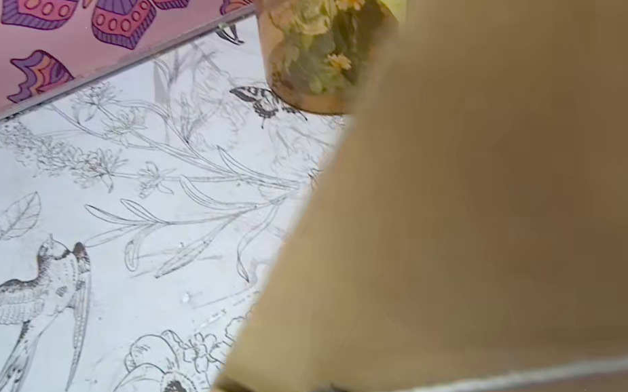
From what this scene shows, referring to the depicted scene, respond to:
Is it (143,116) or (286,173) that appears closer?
(286,173)

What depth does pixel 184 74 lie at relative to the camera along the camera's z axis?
501mm

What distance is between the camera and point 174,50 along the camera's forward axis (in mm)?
526

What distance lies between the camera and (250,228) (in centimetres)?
38.6

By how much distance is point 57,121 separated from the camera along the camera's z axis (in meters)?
0.460

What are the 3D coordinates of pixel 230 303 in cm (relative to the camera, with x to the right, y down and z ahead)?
(-6.2, 7.3, 34.9)

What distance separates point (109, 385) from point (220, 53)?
1.117ft

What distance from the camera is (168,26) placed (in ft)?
1.953

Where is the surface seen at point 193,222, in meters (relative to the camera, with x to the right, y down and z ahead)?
(-0.100, 0.019, 0.389)

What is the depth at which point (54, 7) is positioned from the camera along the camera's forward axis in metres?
0.497

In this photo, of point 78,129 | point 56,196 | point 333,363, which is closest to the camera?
point 333,363

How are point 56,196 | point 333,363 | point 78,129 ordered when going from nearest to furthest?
point 333,363
point 56,196
point 78,129

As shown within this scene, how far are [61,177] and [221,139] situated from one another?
14.5cm

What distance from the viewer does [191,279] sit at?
1.180 feet

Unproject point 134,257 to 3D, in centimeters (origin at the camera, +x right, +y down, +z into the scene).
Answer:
(-14.3, 4.4, 37.2)

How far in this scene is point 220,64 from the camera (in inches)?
20.11

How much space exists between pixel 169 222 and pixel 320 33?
0.652 ft

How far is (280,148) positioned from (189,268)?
0.449ft

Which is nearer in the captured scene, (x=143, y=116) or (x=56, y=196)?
(x=56, y=196)

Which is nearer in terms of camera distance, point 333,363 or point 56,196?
point 333,363

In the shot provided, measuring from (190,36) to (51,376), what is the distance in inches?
15.20

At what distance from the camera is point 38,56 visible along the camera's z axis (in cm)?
52.0

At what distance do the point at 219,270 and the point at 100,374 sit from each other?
0.332ft
